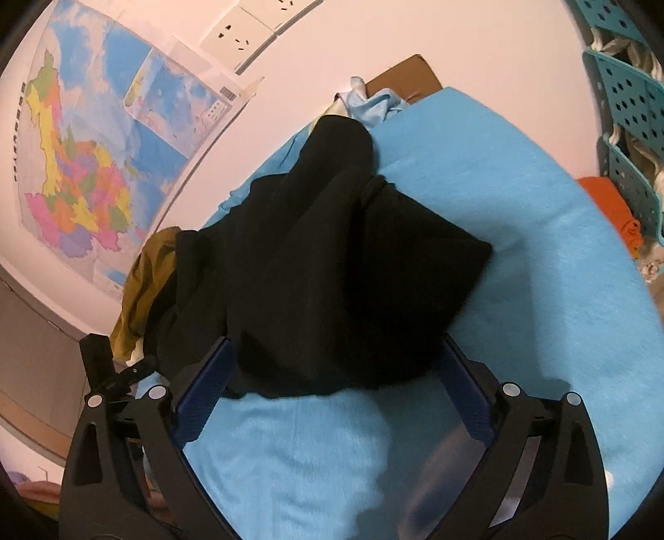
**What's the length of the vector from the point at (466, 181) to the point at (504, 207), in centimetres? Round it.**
4 centimetres.

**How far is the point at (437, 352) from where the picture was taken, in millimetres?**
108 millimetres.

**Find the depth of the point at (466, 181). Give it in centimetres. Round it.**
15 centimetres.

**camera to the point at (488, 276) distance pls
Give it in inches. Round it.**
4 inches.

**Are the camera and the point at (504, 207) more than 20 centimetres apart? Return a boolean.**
False

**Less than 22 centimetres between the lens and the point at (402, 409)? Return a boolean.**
True

